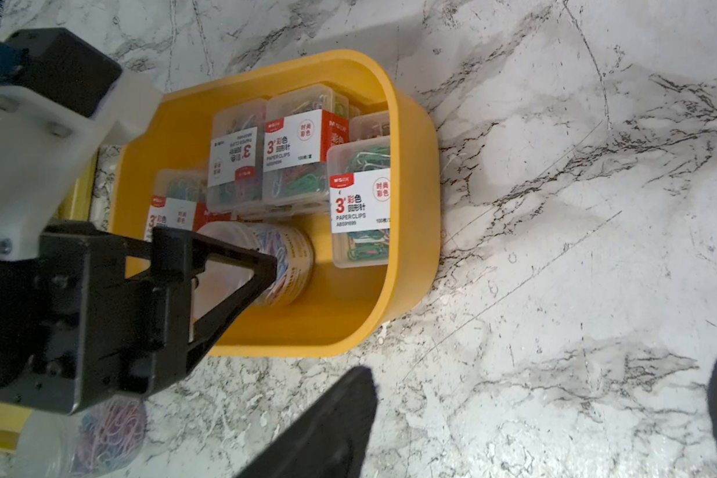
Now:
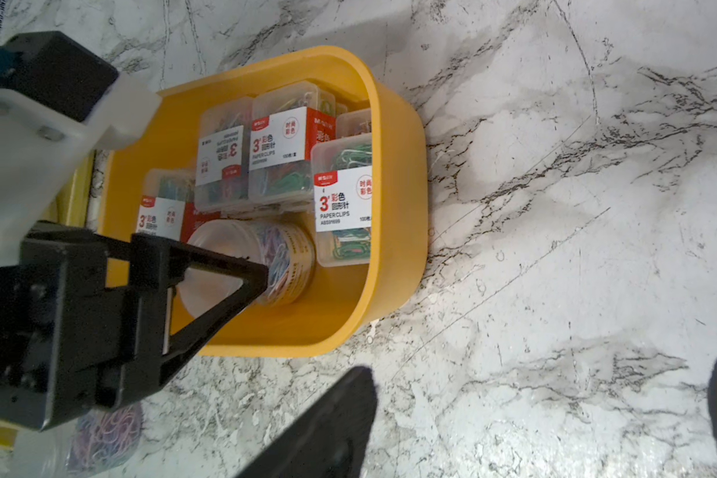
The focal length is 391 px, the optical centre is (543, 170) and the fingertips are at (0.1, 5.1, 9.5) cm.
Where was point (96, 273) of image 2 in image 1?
[116, 264]
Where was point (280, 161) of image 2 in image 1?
[295, 162]
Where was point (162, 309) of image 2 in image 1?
[187, 298]
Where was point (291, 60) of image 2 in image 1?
[308, 63]
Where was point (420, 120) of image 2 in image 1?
[432, 123]
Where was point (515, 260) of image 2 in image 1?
[528, 262]
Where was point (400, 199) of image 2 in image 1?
[415, 201]
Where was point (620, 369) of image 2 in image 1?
[632, 369]
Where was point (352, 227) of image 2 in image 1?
[367, 228]
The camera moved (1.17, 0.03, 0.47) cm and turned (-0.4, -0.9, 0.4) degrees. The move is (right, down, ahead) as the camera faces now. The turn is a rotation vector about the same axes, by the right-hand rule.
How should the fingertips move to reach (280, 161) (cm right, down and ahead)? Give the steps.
Match in image 1: (295, 162)
Lens distortion: small
Without the rotation = (295, 162) rotated by (0.4, 0.9, -0.4) degrees = (303, 161)
Parallax in x = 303 - 280 = 23 px
Pixels from centre = 303 - 543 = -240 px
Depth = (focal length · move right - pixels from centre · move ahead) / parallax = (391 · 1.17 - (-240) · 0.47) / 23 = (457.47 - (-112.8)) / 23 = 570.27 / 23 = 24.8 cm
Right of the camera = (x - centre x) · depth / focal length = (280 - 543) · 24.8 / 391 = -16.7 cm
Down from the camera = (y - centre y) · depth / focal length = (161 - 170) · 24.8 / 391 = -0.6 cm
From the fingertips = (right, down, depth) - fingertips = (-16.7, -0.6, 24.8) - (0.1, 5.1, 9.5) = (-16.8, -5.7, 15.3) cm
Between the fingers? no
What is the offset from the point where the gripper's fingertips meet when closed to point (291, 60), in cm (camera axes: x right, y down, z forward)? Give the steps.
Match in image 1: (308, 63)
Lens distortion: small
Without the rotation = (308, 63) rotated by (0.4, 0.9, -0.4) degrees = (315, 63)
Parallax in x = 315 - 291 = 24 px
Pixels from centre = 315 - 543 = -228 px
Depth = (focal length · move right - pixels from centre · move ahead) / parallax = (391 · 1.17 - (-228) · 0.47) / 24 = (457.47 - (-107.16)) / 24 = 564.63 / 24 = 23.5 cm
Right of the camera ≈ -15.1 cm
Down from the camera ≈ -6.2 cm
From the fingertips = (right, down, depth) - fingertips = (-15.1, -6.2, 23.5) - (0.1, 5.1, 9.5) = (-15.2, -11.3, 14.0) cm
Between the fingers? no
